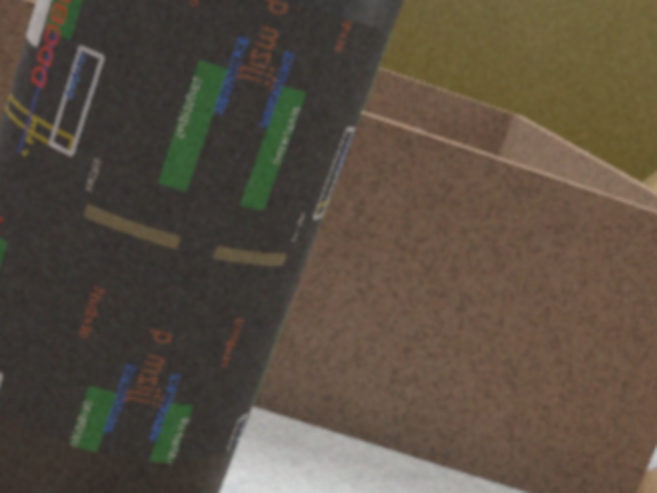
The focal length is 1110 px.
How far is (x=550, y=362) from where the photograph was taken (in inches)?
17.11

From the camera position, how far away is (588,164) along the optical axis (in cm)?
57.7

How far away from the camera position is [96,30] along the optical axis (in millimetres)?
243

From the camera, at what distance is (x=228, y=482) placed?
1.183 ft

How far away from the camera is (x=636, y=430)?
1.464 feet

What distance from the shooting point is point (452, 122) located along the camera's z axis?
0.706 meters

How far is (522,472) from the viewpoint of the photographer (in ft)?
1.463

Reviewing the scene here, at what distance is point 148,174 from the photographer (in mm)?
245

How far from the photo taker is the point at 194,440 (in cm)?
27.4
